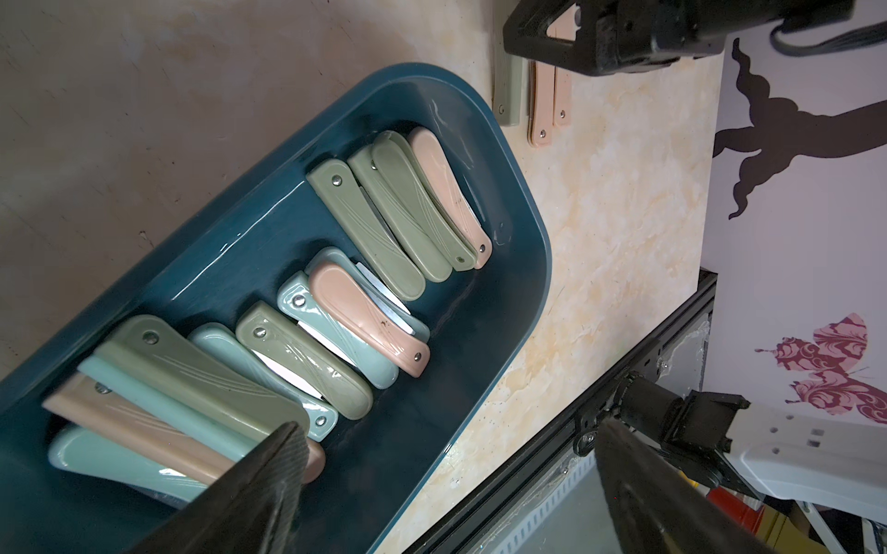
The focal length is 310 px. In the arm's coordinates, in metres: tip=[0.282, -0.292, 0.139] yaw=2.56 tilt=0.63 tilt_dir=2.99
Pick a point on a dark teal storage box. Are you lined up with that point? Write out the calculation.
Dark teal storage box: at (223, 264)
Where the gripper would land if lowered vertically: (346, 329)
Gap right in the image ≈ -0.054 m
Gap up in the image ≈ 0.039 m
Image right, in the arm's axes = (cos(yaw), sin(yaw)) = (cos(2.56), sin(2.56)) = (-0.836, 0.549)
Image up, in the arm's axes = (-sin(yaw), cos(yaw)) = (-0.549, -0.836)
Move = gap right * image right + gap up * image up = -0.054 * (-0.836, 0.549) + 0.039 * (-0.549, -0.836) = (0.024, -0.062) m
Goal = tip + move = (0.282, -0.292) + (0.024, -0.062) = (0.306, -0.354) m
Distance to move = sqrt(0.024^2 + (-0.062)^2) = 0.066 m
Lined up (within 0.02 m)? 0.066 >= 0.02, so no
